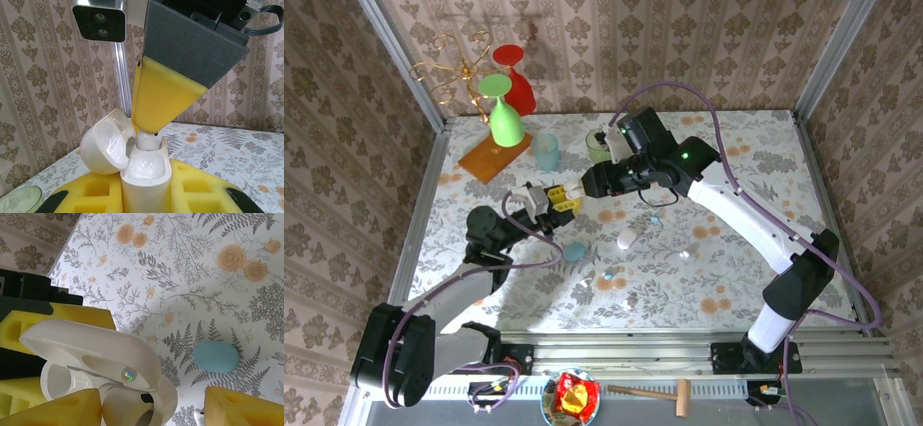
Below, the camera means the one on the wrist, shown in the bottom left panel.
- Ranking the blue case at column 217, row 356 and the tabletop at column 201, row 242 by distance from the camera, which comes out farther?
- the tabletop
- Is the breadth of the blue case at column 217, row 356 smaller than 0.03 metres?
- no
